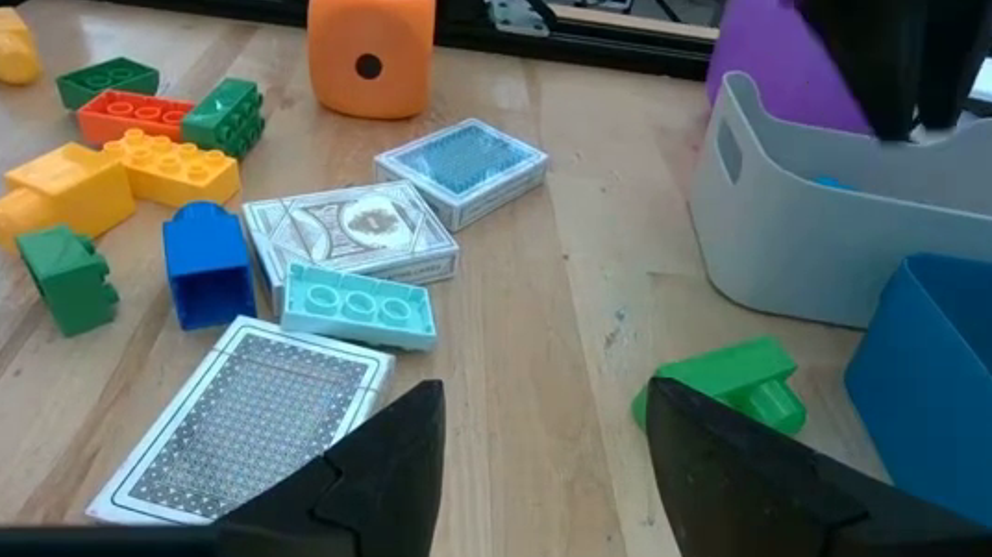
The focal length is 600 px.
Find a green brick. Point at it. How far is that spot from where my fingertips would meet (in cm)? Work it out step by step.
Where the fingertips would meet: at (545, 400), depth ≈ 10.9 cm
Green brick: at (65, 265), depth ≈ 23.1 cm
Ahead = object depth − fingertip depth = 23.1 − 10.9 = 12.2 cm
Right of the fingertips ≈ -17.5 cm
Down from the fingertips ≈ -3.1 cm
Distance = √(ahead² + right² + down²) = √(12.2² + (-17.5)² + (-3.1)²) = 21.6 cm
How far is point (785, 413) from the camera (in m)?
0.238
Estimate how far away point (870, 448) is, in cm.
26.1
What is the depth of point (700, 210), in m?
0.365
